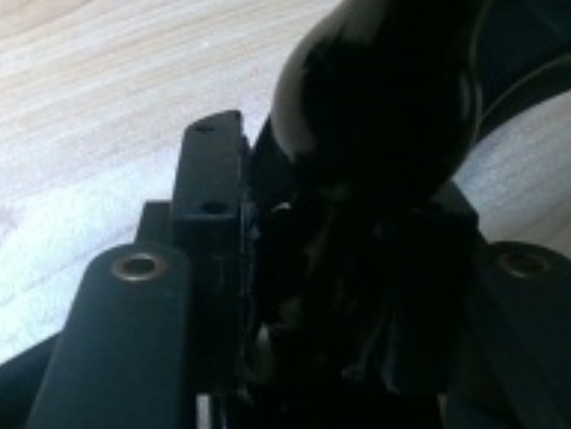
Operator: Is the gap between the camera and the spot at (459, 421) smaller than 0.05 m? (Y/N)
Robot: N
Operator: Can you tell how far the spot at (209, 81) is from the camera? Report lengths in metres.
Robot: 0.160 m
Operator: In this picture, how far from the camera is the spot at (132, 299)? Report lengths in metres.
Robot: 0.069 m
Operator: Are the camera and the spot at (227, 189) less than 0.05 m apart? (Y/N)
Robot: N
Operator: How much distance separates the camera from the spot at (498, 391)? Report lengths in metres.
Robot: 0.074 m
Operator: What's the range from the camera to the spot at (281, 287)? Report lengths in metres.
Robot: 0.092 m
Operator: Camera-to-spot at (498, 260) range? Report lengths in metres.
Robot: 0.079 m
